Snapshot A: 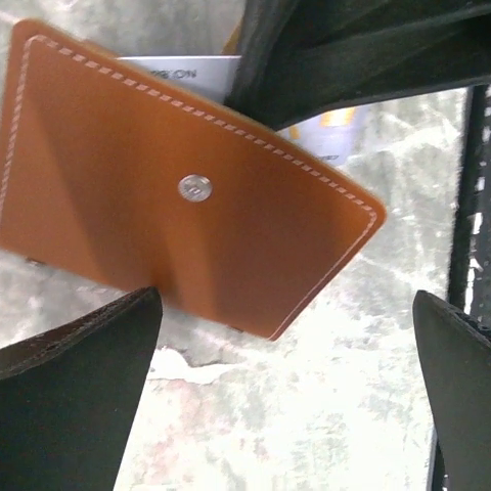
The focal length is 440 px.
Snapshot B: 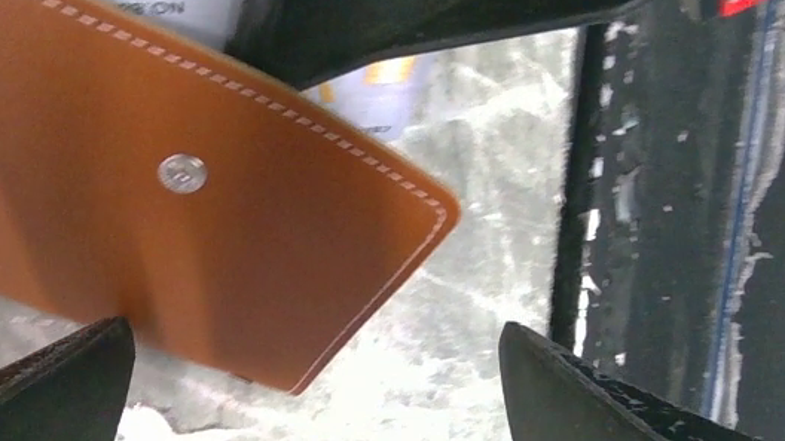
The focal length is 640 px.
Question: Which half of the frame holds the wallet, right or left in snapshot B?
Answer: left

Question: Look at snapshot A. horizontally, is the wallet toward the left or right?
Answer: left

